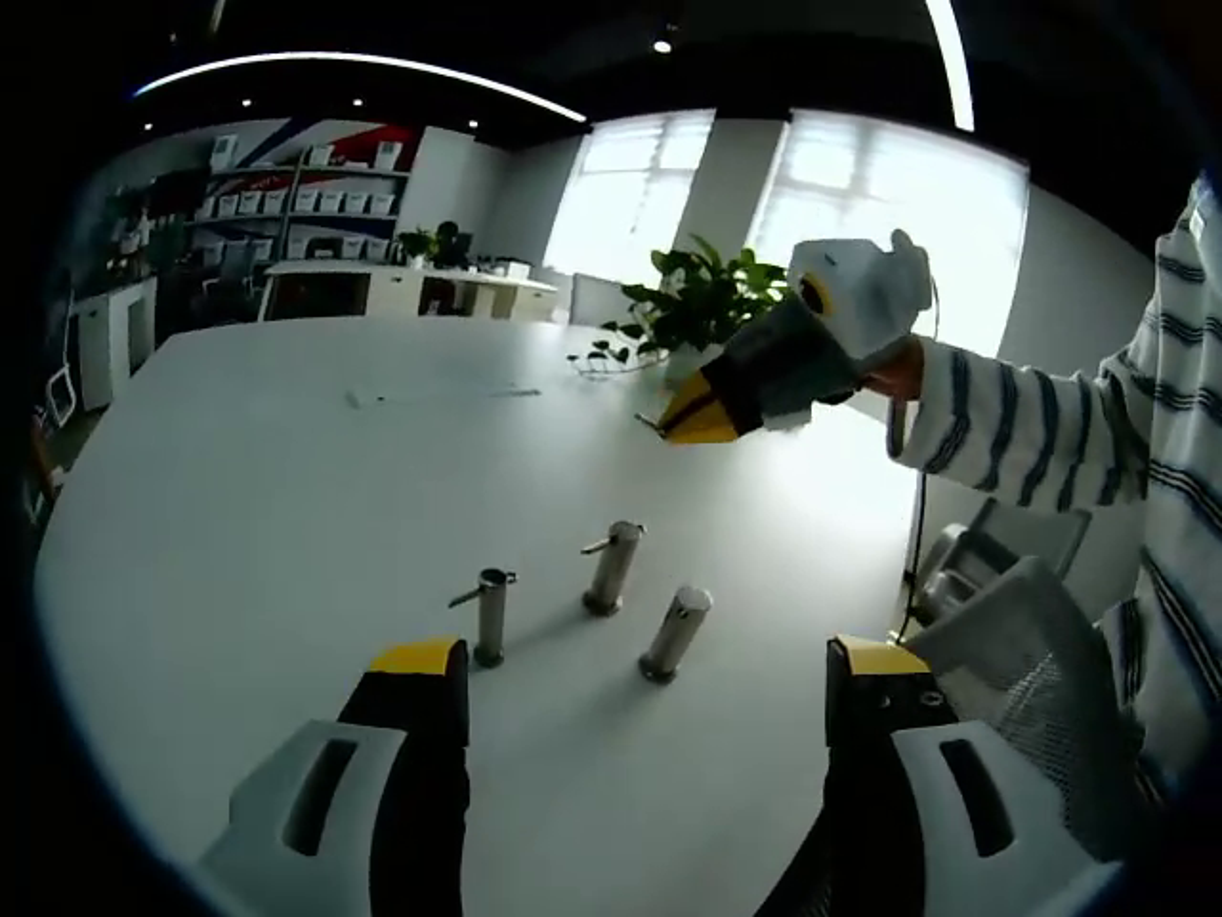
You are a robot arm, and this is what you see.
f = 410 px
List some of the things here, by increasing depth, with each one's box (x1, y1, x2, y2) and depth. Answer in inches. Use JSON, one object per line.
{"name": "silver metal cylinder", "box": [449, 567, 517, 669], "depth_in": 6.7}
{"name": "silver metal cylinder", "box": [638, 585, 712, 684], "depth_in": 7.8}
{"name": "silver metal cylinder", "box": [582, 522, 645, 617], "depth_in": 10.0}
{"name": "green potted plant", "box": [569, 235, 785, 384], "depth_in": 31.7}
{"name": "white desk", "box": [260, 260, 558, 321], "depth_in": 86.8}
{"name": "white storage box", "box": [344, 191, 370, 214], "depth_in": 118.7}
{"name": "white storage box", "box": [365, 239, 388, 264], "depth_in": 138.8}

